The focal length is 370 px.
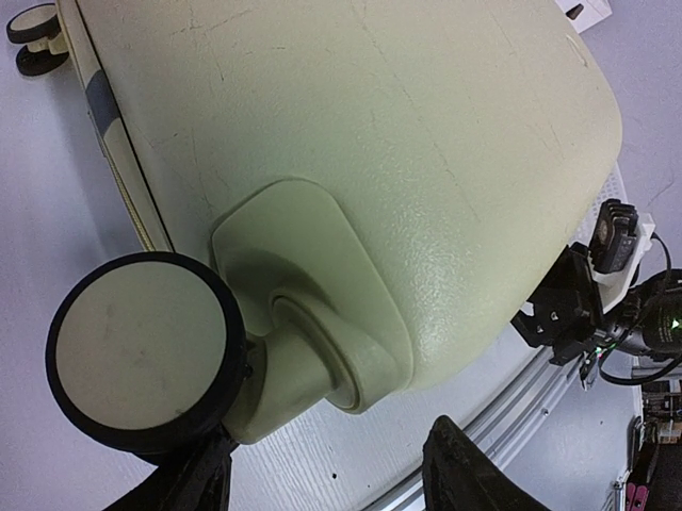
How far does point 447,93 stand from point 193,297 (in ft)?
0.33

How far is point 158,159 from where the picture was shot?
0.329 feet

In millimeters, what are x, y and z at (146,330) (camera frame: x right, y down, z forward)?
(-45, 19, 79)

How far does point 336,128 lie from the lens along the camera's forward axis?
9.5cm

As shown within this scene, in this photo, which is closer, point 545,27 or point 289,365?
point 289,365

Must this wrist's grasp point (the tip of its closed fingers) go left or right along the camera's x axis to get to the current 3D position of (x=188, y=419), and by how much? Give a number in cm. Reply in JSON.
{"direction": "left", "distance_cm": 2.9}

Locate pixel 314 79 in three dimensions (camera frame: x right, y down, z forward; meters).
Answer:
(-0.005, -0.048, 0.095)

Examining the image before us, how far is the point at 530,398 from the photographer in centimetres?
43.1

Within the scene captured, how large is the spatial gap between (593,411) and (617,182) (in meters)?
0.45

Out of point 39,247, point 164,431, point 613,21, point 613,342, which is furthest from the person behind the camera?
point 613,21

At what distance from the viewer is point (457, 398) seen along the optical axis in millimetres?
380

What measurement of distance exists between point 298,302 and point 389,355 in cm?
2.8

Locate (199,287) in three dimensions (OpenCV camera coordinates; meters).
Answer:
(-0.033, 0.010, 0.088)

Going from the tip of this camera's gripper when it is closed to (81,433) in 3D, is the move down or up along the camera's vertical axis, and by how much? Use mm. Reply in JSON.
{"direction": "down", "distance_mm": 87}

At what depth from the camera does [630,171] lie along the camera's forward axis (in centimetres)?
58.6

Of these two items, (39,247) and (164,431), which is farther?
(39,247)

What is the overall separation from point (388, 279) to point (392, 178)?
0.03 metres

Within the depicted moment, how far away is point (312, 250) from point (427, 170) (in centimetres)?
4.1

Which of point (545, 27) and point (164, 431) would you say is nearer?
point (164, 431)

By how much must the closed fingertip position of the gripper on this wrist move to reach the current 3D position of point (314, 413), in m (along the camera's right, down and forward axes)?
(-0.014, 0.091, 0.206)

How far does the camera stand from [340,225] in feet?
0.30

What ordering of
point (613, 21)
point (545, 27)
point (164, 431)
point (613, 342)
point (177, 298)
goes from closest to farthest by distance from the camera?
point (164, 431), point (177, 298), point (545, 27), point (613, 342), point (613, 21)

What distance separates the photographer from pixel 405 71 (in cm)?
10.4

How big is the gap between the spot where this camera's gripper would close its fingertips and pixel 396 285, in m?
0.05

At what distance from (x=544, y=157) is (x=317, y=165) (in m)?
0.10

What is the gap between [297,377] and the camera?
0.292 ft

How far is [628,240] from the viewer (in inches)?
7.83
